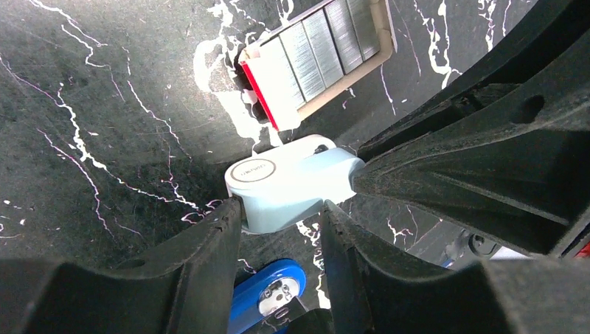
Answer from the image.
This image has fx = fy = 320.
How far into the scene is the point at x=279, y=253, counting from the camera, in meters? 0.19 m
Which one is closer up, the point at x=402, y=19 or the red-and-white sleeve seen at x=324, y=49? the red-and-white sleeve seen at x=324, y=49
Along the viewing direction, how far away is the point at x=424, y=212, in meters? 0.27 m
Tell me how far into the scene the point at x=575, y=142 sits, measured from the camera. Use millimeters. 100 mm
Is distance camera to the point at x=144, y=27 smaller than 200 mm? yes
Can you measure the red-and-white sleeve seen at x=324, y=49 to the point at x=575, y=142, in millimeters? 101 mm
